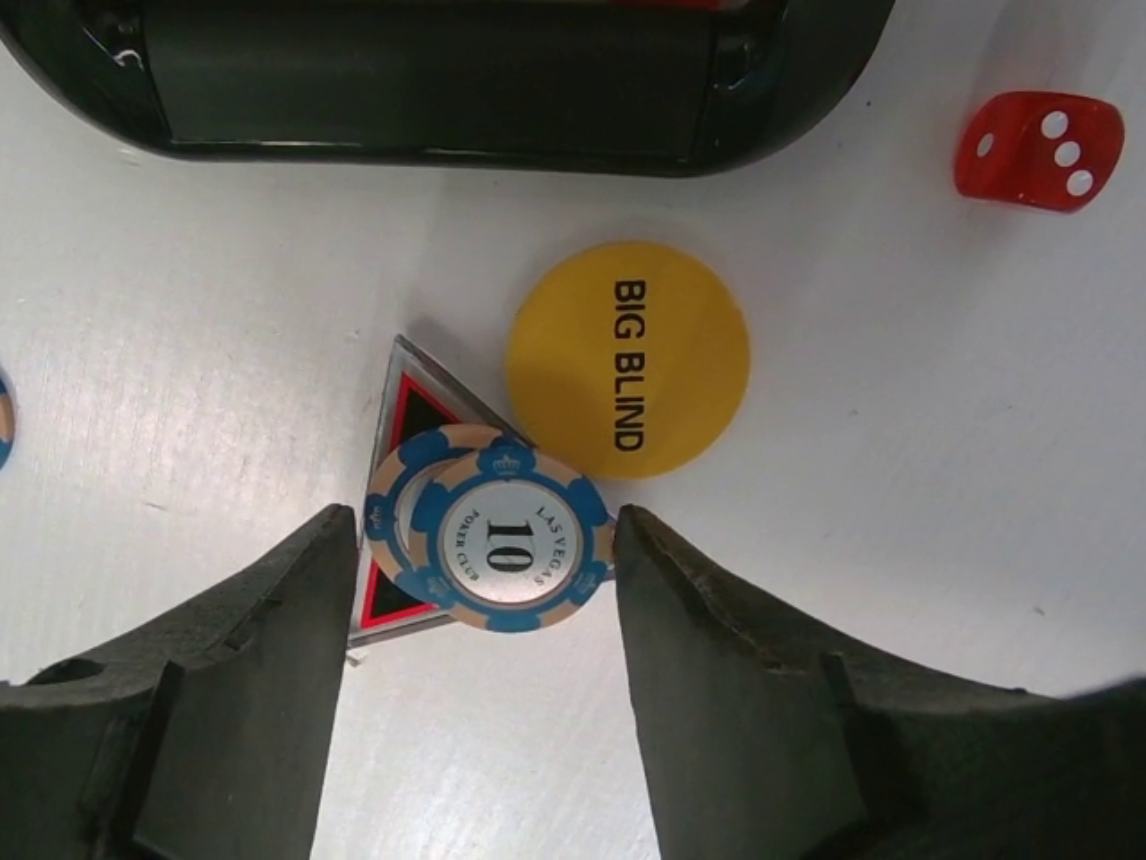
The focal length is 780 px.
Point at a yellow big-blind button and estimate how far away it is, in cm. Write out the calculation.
Location: (627, 362)
Edge pixels: (505, 360), (749, 360)
Span in pixels = 749 - 505 = 244 px
Actual span ≈ 4.8 cm
Depth = focal length × actual span / span in pixels = 780 × 4.8 / 244 = 15.3 cm
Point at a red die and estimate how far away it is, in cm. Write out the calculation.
Location: (1037, 153)
Edge pixels: (1030, 204), (1049, 91)
Span in pixels = √((1049 - 1030)² + (204 - 91)²) = 115 px
Actual span ≈ 1.8 cm
Depth = focal length × actual span / span in pixels = 780 × 1.8 / 115 = 12.2 cm
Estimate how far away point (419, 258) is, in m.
0.149
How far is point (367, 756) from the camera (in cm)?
18.9
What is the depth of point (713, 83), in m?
0.119
